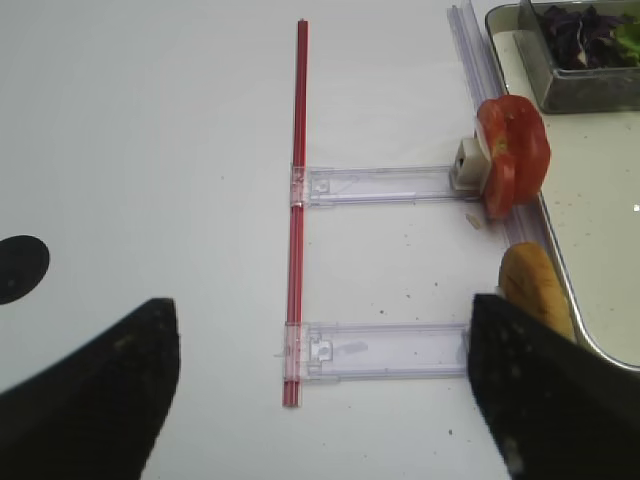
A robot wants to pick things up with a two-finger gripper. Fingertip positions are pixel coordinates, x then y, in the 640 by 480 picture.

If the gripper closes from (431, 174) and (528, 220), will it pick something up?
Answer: No

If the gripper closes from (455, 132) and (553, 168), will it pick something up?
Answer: Yes

